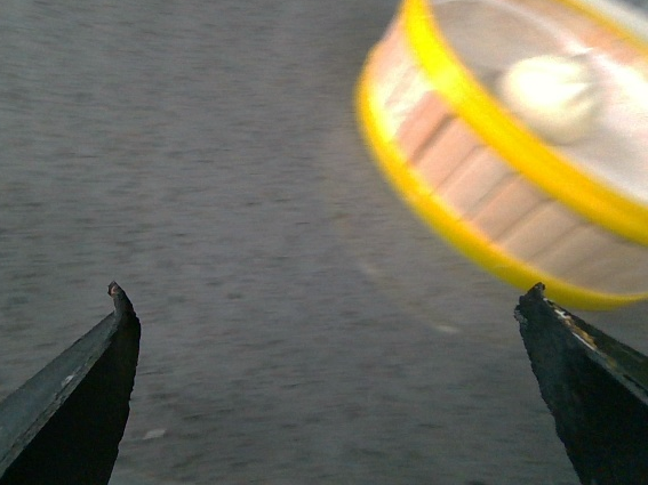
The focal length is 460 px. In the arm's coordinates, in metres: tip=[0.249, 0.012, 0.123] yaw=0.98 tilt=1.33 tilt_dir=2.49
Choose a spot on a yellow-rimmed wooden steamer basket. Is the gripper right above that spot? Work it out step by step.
Yellow-rimmed wooden steamer basket: pixel (545, 211)
Where the gripper would land: (248, 430)
Gap right in the image ≈ 0.112 m
Gap up in the image ≈ 0.082 m
Image right, in the arm's axes = (cos(yaw), sin(yaw)) = (cos(0.98), sin(0.98)) = (0.557, 0.830)
Image up, in the arm's axes = (-sin(yaw), cos(yaw)) = (-0.830, 0.557)
Move = gap right × image right + gap up × image up = 0.112 × (0.557, 0.830) + 0.082 × (-0.830, 0.557) = (-0.006, 0.139) m
Goal = tip + move = (0.249, 0.012) + (-0.006, 0.139) = (0.243, 0.151) m
Distance to move = √((-0.006)² + 0.139²) = 0.139 m
Lined up (within 0.02 m)? 0.139 ≥ 0.02, so no
